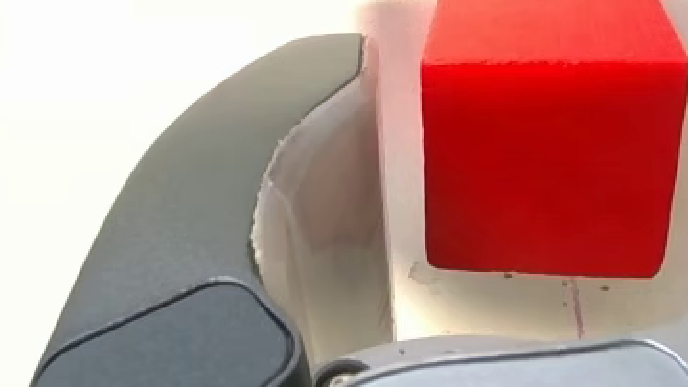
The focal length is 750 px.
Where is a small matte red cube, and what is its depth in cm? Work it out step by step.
Pixel: (556, 83)
Endpoints: (424, 130), (681, 130)
Size in pixels = 681 − 424 = 257 px
True size ≈ 3.7 cm
Depth = focal length × true size / size in pixels = 750 × 3.7 / 257 = 10.8 cm
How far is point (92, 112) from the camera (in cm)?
17.7
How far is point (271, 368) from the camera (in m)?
0.066
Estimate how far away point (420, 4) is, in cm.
15.0
